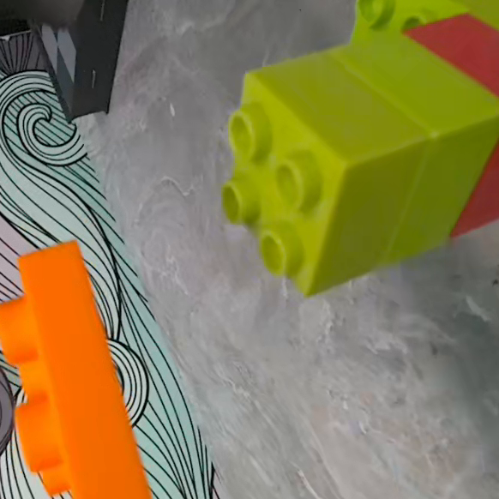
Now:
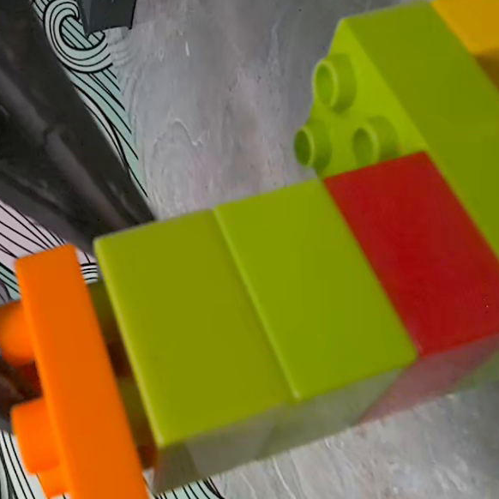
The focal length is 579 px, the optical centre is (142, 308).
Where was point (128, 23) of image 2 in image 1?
[105, 108]
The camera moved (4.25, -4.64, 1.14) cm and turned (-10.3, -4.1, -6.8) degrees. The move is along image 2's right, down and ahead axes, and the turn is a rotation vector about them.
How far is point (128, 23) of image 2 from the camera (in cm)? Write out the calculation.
Match in image 1: (105, 108)
Lens distortion: small, but non-square pixels can throw off triangulation
Depth ≈ 49.8 cm
